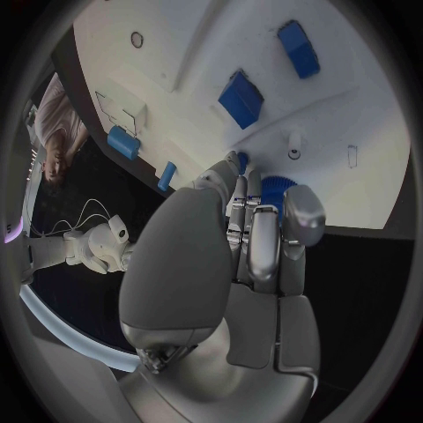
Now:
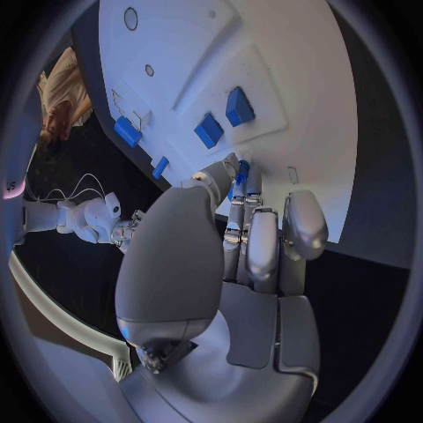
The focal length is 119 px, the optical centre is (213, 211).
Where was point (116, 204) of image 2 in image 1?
[122, 228]
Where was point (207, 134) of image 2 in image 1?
[245, 102]
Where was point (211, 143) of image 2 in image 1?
[251, 117]
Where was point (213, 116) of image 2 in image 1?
[246, 76]
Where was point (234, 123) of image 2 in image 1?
[301, 72]
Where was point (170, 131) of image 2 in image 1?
[174, 126]
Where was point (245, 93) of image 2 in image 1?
[301, 34]
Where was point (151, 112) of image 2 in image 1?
[146, 107]
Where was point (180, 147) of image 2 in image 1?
[189, 145]
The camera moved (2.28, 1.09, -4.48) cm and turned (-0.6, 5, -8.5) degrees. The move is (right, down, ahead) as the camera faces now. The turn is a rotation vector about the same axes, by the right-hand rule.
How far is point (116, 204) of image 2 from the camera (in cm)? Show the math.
Same point in image 1: (122, 228)
Lens distortion: too large to triangulate
Depth by eye ≈ 25.8 cm
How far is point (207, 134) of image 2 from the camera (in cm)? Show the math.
Same point in image 1: (245, 102)
Lens distortion: too large to triangulate
Depth by eye ≈ 9.6 cm
